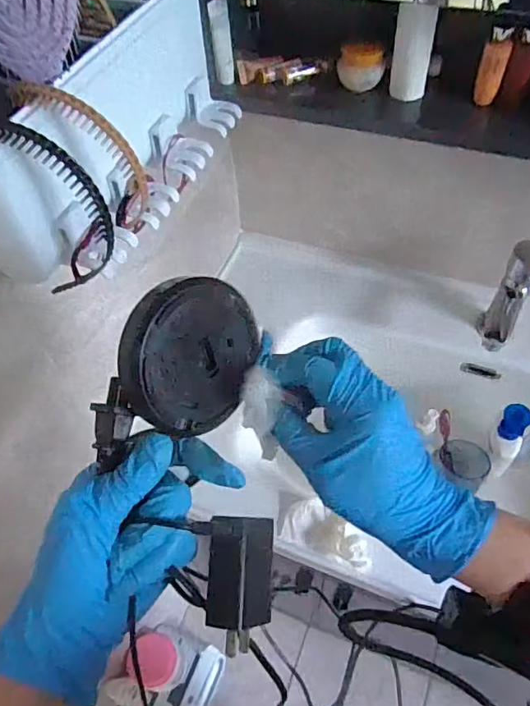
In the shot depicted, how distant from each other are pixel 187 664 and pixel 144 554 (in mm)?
972

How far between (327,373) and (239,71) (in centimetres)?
50.4

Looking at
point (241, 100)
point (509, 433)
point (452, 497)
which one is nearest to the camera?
point (452, 497)

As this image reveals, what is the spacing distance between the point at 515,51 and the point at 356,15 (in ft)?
0.847

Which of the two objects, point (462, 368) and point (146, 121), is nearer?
point (146, 121)

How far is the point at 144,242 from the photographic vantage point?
68.2 cm

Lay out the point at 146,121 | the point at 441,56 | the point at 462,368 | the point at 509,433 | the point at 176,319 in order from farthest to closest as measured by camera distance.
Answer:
the point at 462,368 > the point at 509,433 > the point at 441,56 > the point at 146,121 > the point at 176,319

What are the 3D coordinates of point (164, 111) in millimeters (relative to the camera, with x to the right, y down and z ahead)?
(-95, -229, 510)

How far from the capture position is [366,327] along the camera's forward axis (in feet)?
2.912

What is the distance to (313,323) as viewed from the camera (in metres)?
0.876

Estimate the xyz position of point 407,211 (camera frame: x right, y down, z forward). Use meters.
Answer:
(0.228, -0.226, 0.855)

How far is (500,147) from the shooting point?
604 millimetres

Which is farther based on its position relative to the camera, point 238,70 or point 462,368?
point 462,368

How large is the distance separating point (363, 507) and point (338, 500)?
0.046 feet

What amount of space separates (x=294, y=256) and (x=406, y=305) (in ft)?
0.698

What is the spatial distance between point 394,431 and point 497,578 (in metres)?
0.093

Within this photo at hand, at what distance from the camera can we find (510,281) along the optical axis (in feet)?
2.387

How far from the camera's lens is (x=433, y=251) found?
87.6 cm

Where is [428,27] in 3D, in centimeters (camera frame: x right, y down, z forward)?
(16.8, -33.4, 55.9)

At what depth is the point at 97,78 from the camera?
41.8 centimetres

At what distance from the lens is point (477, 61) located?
576 mm

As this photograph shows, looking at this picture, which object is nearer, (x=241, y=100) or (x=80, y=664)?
(x=80, y=664)

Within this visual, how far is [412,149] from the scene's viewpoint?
794 mm
